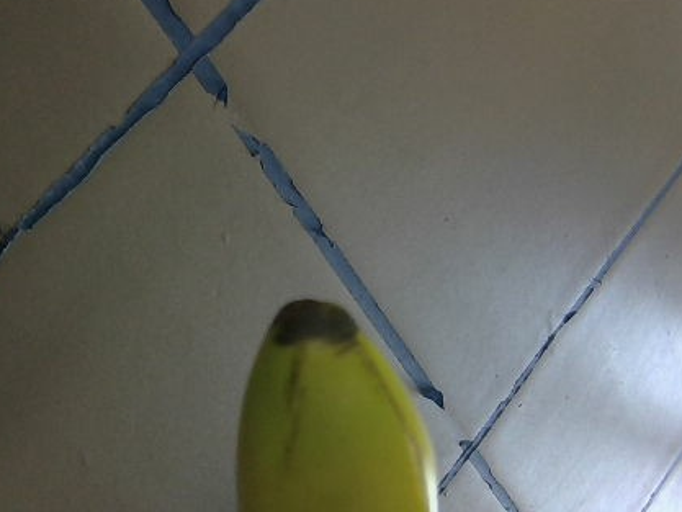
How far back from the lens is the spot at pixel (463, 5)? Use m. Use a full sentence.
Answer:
The spot at pixel (463, 5) lies at roughly 0.430 m from the camera.
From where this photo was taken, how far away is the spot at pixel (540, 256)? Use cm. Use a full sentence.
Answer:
In camera coordinates, the spot at pixel (540, 256) has a depth of 57.1 cm.
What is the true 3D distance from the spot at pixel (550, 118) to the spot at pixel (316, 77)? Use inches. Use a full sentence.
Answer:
The spot at pixel (550, 118) and the spot at pixel (316, 77) sit about 8.3 in from each other.
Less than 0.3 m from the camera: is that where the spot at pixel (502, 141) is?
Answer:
Nope.
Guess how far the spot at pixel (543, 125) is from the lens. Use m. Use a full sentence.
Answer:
From where the picture was taken, the spot at pixel (543, 125) is about 0.519 m away.
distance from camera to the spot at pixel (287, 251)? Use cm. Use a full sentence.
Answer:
From the lens, the spot at pixel (287, 251) is about 39.9 cm away.
